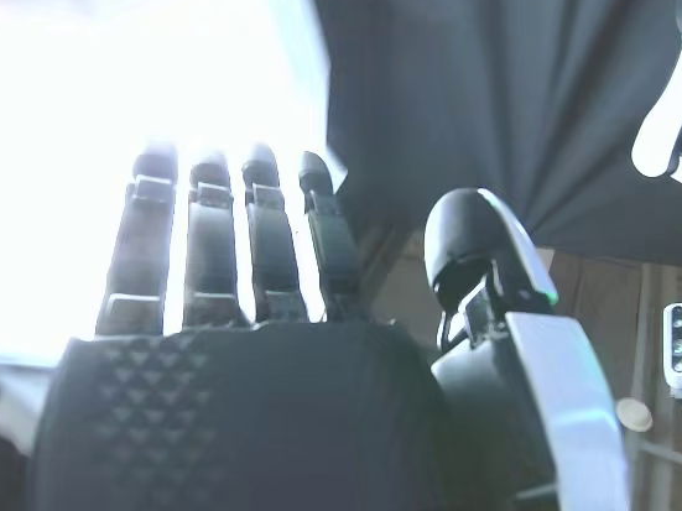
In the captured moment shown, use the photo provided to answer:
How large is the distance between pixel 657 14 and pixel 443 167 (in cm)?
48.3

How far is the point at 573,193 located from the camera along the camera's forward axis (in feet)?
2.953

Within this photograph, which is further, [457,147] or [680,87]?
[457,147]

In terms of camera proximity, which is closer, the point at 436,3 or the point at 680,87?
the point at 680,87

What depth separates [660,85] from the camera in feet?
2.304

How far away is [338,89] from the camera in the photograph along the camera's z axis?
885 millimetres

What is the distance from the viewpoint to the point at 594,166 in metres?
0.843

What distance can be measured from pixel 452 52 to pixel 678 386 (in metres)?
0.711

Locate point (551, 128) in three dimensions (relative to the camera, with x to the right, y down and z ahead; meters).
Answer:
(0.444, -0.270, 0.823)

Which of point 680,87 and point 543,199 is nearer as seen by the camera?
point 680,87

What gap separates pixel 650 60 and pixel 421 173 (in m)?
0.503

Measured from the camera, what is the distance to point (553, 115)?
0.803 m

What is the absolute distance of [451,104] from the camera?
0.861 metres

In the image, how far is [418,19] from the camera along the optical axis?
2.522 ft

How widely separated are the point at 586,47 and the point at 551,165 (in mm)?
247

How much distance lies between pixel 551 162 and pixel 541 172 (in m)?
0.032

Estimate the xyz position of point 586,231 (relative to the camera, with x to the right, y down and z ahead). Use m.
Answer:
(0.609, -0.059, 0.956)

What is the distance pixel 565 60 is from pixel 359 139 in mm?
466

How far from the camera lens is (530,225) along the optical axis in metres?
1.000

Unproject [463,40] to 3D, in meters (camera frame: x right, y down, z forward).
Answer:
(0.238, -0.419, 0.767)

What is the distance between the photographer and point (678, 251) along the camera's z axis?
2.932 ft
